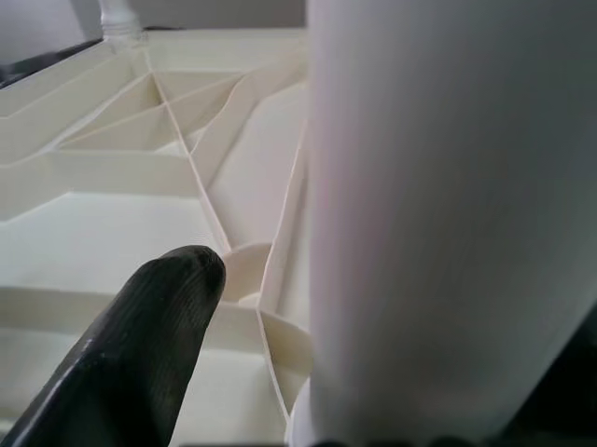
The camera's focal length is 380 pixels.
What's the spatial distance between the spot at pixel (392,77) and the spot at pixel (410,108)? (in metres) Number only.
0.004
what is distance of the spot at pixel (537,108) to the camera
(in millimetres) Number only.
44
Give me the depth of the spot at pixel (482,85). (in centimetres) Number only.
4.4
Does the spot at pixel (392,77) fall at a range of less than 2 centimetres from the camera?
No.
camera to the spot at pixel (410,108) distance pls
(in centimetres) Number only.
4.7
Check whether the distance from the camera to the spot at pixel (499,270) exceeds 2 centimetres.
Yes.
